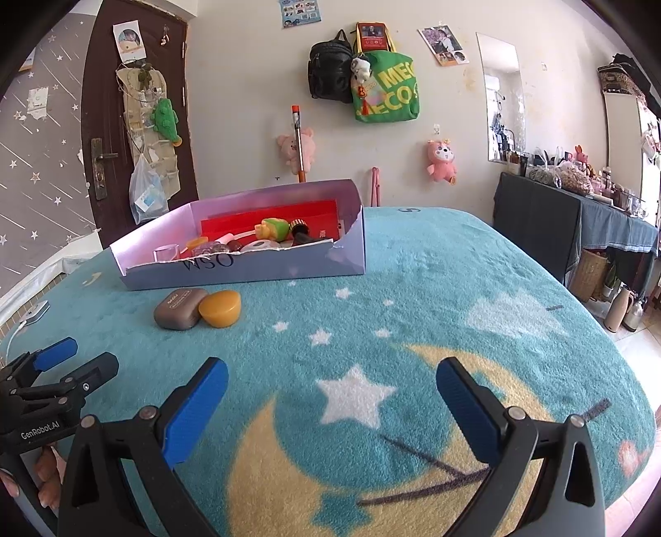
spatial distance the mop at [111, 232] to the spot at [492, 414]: can't see any mop
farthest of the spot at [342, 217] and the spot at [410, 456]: the spot at [342, 217]
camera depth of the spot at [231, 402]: 0.126 metres
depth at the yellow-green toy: 0.319 metres
